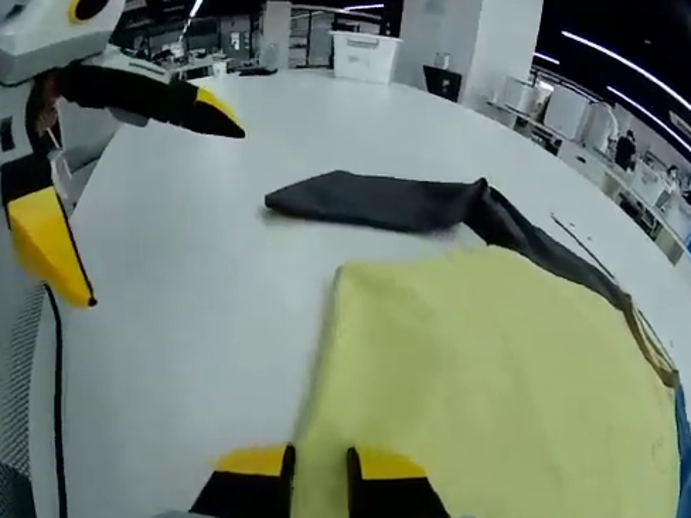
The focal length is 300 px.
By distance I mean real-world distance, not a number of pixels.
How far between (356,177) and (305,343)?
20.1 centimetres

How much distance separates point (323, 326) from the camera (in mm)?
161

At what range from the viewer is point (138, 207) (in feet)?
0.775

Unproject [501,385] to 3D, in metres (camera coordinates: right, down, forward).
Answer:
(0.092, 0.068, 0.142)

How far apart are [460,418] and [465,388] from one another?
1.8cm

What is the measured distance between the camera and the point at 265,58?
184.69 inches

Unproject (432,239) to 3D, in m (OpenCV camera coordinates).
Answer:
(0.073, -0.017, 0.243)

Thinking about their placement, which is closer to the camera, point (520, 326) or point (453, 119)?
point (520, 326)

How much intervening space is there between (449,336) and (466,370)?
0.024 metres

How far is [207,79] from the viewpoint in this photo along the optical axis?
105.4 centimetres

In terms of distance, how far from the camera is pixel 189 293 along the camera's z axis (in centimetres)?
16.5

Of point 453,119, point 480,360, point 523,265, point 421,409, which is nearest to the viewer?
point 421,409

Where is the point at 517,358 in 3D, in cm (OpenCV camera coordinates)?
(11.0, 5.8, 15.8)

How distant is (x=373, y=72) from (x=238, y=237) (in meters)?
1.161

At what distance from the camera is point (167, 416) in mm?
106

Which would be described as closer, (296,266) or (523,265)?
(296,266)

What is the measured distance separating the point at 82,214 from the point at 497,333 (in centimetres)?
39.3

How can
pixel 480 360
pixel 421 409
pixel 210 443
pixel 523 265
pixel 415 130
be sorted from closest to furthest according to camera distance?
pixel 210 443, pixel 421 409, pixel 480 360, pixel 523 265, pixel 415 130

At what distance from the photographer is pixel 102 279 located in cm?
16.4

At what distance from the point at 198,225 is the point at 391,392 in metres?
0.190

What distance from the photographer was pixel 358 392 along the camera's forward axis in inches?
5.16

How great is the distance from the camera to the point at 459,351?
0.157 meters
